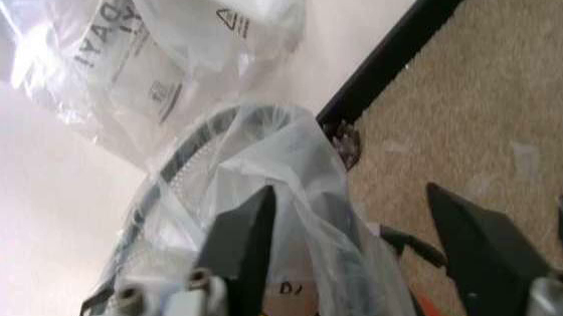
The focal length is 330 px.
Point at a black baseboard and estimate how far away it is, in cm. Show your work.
Position in the image: (357, 92)
Edges: (390, 30), (416, 52)
Apparent size = √((416 − 390)² + (52 − 30)²) = 34 px
Real size ≈ 4.7 cm
Depth = focal length × real size ÷ apparent size = 330 × 4.7 ÷ 34 = 45.6 cm
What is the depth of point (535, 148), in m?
0.328
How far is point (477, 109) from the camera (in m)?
0.382
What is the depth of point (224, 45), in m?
0.358
